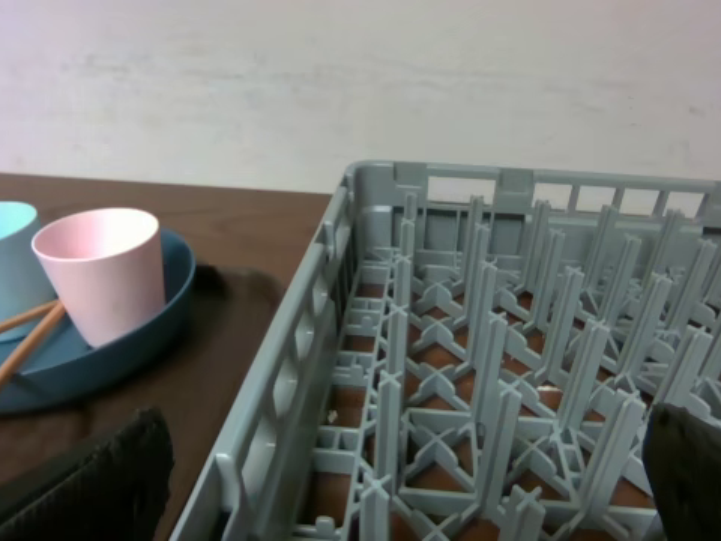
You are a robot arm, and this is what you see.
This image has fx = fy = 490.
- Find which of the pink cup at 102,271 and the spot at pixel 317,84 lies farther from the camera.
[A] the pink cup at 102,271 [B] the spot at pixel 317,84
- B
- Quick one: the spot at pixel 338,423 or the spot at pixel 247,131, which is farther out from the camera?
[A] the spot at pixel 247,131 [B] the spot at pixel 338,423
- A
- Compute the depth of the spot at pixel 672,158 in camera coordinates.
[A] 758mm [B] 351mm [C] 239mm [D] 516mm
- D
- Length of the straight line joining the spot at pixel 714,379 and the pink cup at 102,271?
[A] 403mm [B] 256mm [C] 635mm [D] 162mm
- A
